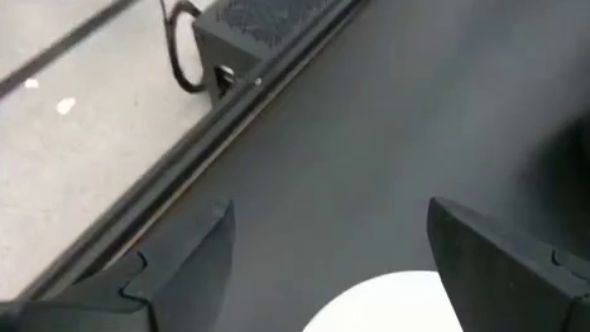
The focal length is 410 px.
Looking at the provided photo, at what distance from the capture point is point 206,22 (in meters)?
0.713

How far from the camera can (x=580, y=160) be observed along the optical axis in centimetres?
32.5

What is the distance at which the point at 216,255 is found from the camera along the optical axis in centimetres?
8.9

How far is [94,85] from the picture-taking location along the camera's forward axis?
1413 millimetres

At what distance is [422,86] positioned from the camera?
14.10 inches

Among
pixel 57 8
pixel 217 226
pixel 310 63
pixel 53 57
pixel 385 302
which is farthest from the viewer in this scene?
pixel 57 8

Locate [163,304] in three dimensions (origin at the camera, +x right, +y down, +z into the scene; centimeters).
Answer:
(-2.0, 2.1, 6.4)

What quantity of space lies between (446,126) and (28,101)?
1474 mm

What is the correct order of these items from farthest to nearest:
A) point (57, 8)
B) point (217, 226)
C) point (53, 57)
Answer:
point (57, 8) > point (53, 57) > point (217, 226)

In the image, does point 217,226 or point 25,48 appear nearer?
point 217,226

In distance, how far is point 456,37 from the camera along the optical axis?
1.272ft

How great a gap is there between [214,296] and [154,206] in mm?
223

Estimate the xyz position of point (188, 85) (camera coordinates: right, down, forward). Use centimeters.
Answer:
(-34.7, -26.5, 132.7)

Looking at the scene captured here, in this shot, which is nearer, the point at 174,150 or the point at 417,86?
the point at 174,150

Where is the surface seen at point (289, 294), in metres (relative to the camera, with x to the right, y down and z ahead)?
(-0.003, 0.085, 0.273)

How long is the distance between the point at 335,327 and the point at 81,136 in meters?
1.301

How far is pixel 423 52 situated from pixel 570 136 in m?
0.143

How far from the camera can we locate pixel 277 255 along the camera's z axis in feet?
0.937

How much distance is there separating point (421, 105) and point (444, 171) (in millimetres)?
64

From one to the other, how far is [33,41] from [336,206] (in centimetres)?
165.6

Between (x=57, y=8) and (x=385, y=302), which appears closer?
(x=385, y=302)

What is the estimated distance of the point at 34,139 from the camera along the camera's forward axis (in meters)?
1.302

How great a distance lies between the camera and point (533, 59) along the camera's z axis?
0.376m
